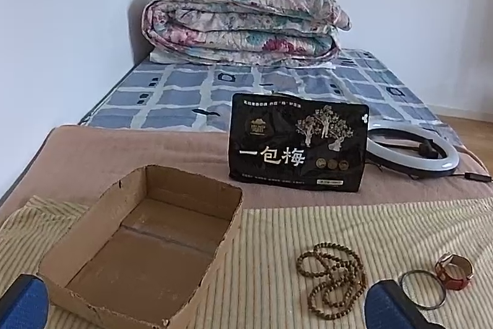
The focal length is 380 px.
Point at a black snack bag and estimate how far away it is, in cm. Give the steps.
Pixel: (298, 147)
Edges: (228, 133), (366, 150)
Span in pixels = √((366 - 228)² + (150 - 133)²) = 139 px
True span ≈ 24.0 cm
Distance = focal length · true span / span in pixels = 380 · 24.0 / 139 = 65.6 cm
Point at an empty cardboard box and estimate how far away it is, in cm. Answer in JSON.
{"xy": [143, 255], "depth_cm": 49.8}
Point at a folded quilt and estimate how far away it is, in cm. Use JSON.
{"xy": [243, 20], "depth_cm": 127.9}
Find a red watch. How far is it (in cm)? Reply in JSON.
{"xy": [454, 271], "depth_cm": 45.5}
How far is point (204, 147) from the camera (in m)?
0.774
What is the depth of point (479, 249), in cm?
48.2
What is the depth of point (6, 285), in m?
0.439
